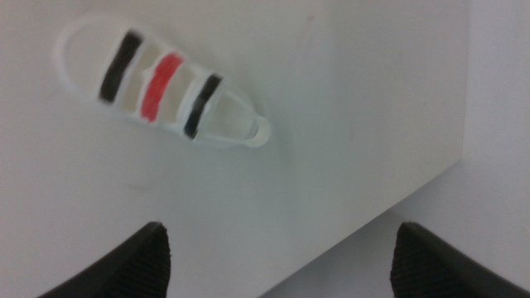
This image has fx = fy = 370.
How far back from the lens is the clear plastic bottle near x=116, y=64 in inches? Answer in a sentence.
Its depth is about 7.7 inches.

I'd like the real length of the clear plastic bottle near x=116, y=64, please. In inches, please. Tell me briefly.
Roughly 5.4 inches at its longest.

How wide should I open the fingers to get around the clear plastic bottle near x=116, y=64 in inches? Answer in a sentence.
My estimate is 1.7 inches.

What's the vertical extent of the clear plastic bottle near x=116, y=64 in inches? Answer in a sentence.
I'd say 1.9 inches.

